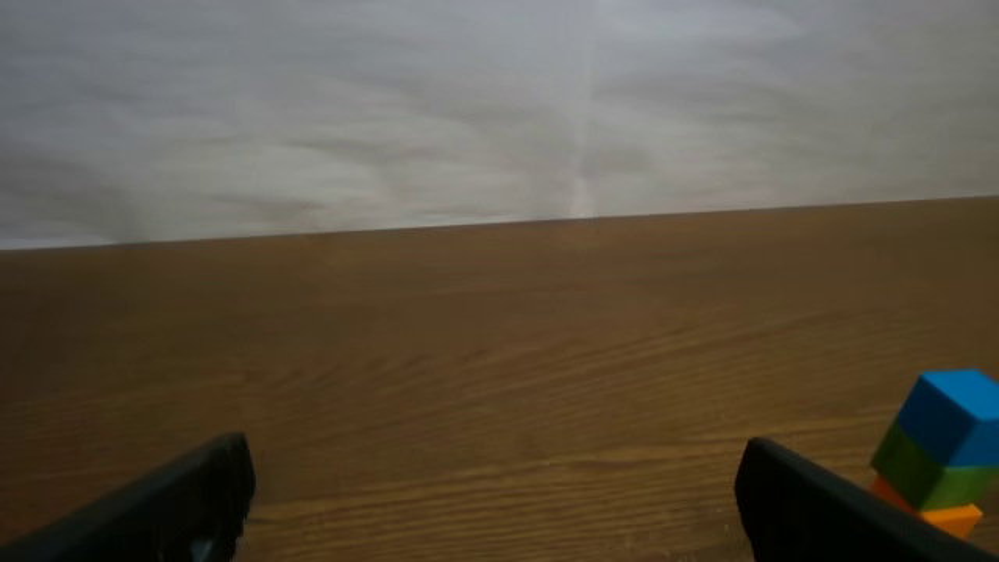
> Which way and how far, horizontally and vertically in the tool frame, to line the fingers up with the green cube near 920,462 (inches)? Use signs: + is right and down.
(+7.1, +3.7)
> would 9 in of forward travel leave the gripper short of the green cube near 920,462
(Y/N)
N
